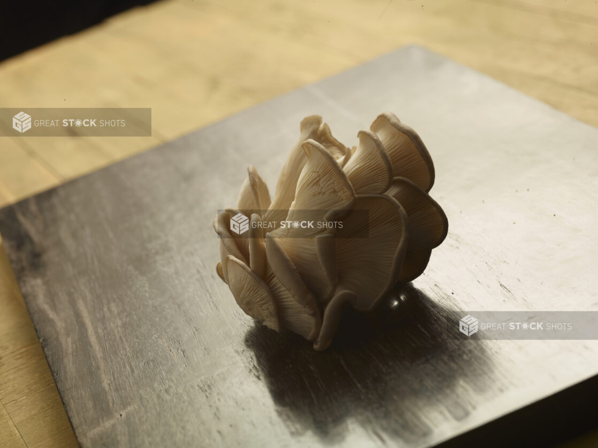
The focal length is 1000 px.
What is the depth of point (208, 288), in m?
0.574
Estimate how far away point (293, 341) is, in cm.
51.2
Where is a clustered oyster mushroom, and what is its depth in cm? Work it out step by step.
Position in the image: (332, 254)
Edges: (238, 304), (427, 151)
Size in pixels = sqrt((427 - 238)**2 + (304 - 151)**2) = 243 px
Actual size ~ 12.0 cm
Depth = focal length * actual size / size in pixels = 1000 * 12.0 / 243 = 49.4 cm
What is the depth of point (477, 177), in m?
0.613
